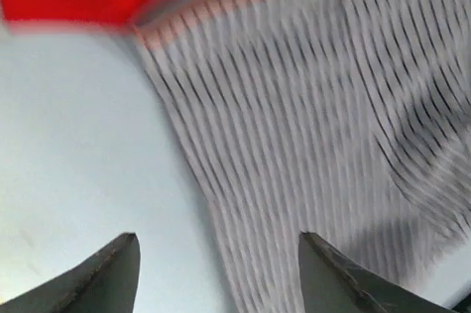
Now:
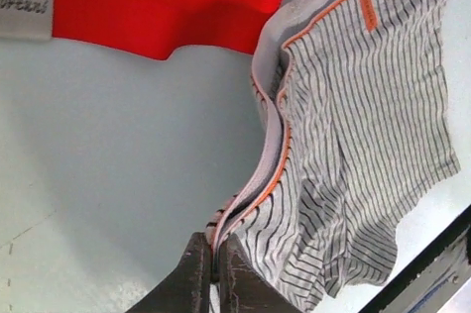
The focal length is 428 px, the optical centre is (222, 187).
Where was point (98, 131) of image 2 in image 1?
[85, 117]
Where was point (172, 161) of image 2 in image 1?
[177, 138]
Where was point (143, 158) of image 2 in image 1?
[143, 139]
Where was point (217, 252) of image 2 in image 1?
on the gripper
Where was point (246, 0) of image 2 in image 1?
out of view
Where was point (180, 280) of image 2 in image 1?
on the gripper
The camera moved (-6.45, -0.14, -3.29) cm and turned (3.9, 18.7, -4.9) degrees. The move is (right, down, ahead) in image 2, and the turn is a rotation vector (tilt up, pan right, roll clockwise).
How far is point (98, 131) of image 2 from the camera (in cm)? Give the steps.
Same point in image 1: (85, 117)
Lens distortion: small
Corrected for the turn = (85, 117) rotated by (-3.9, -18.7, 4.9) degrees = (-84, 117)
Shift in x = -84 - 98 = -182 px
Pixels from centre = -84 - 222 = -306 px
Depth = (focal length * move right - pixels from centre * move ahead) / shift = (428 * (-6.45) - (-306) * (-3.29)) / (-182) = (-2760.6 - 1006.74) / (-182) = -3767.34 / (-182) = 20.7 cm
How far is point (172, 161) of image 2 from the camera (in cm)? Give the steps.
Same point in image 1: (177, 138)
Lens distortion: small
Corrected for the turn = (177, 138) rotated by (-3.9, -18.7, 4.9) degrees = (30, 154)
Shift in x = 30 - 172 = -142 px
Pixels from centre = 30 - 222 = -192 px
Depth = (focal length * move right - pixels from centre * move ahead) / shift = (428 * (-6.45) - (-192) * (-3.29)) / (-142) = (-2760.6 - 631.68) / (-142) = -3392.28 / (-142) = 23.9 cm
